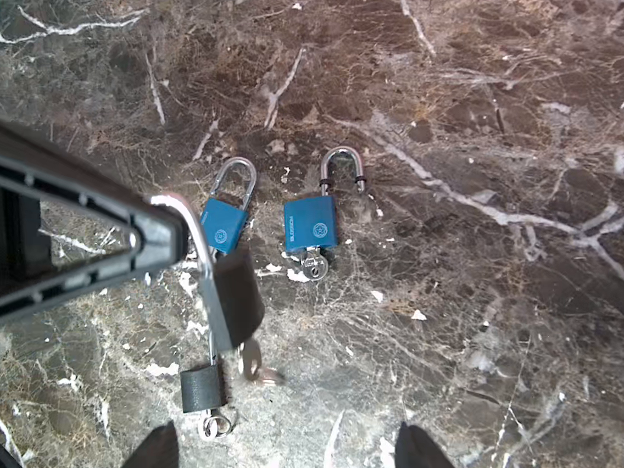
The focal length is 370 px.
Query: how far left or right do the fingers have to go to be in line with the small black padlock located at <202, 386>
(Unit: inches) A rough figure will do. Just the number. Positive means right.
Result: -2
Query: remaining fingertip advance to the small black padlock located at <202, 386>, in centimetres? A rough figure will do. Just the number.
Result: 13
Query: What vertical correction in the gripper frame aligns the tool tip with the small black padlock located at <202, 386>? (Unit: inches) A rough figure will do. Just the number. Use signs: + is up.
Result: -5
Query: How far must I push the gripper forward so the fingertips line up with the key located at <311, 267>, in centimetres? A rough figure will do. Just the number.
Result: 16
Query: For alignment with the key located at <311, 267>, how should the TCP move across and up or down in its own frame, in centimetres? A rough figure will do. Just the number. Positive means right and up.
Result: [2, -5]
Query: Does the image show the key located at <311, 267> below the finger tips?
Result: no
